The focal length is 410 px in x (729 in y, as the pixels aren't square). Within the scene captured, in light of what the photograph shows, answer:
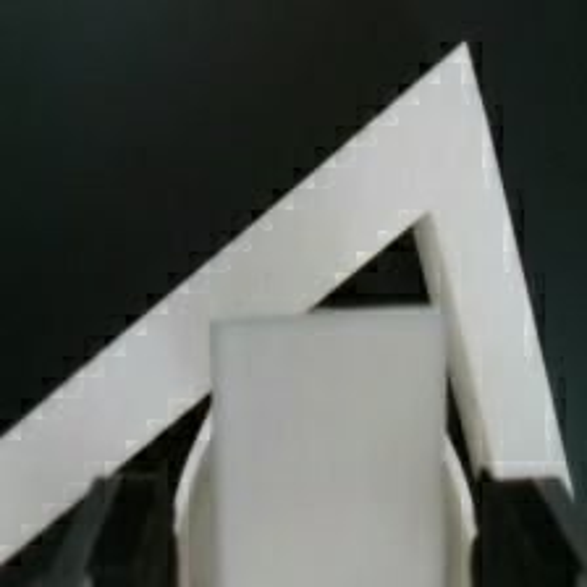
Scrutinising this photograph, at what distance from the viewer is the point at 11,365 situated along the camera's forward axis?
0.517 ft

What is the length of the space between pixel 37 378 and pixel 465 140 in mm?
158

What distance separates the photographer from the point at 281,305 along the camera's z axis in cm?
12.3

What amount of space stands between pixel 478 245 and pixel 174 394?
0.094 metres

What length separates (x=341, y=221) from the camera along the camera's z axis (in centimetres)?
12.1

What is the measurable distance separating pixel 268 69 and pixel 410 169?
0.057 meters

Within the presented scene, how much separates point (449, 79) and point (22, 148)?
0.485ft

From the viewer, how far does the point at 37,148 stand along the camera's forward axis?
151 mm

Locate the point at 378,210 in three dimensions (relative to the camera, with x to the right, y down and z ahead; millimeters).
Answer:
(24, -13, 121)

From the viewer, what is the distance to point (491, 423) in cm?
12.5

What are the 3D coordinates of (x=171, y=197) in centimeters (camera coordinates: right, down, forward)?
(-4.6, -1.9, 15.2)

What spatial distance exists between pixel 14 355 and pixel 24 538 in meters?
0.047

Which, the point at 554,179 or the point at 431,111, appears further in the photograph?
the point at 554,179

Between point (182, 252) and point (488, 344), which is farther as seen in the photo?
point (182, 252)

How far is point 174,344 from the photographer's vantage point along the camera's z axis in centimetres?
12.4

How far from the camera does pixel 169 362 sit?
0.125 meters

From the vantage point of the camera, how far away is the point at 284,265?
0.122 meters

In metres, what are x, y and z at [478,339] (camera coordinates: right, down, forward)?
(0.053, 0.008, 0.123)

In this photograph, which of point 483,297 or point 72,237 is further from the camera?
point 72,237

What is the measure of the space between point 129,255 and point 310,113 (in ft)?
0.239

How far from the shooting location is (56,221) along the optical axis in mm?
153
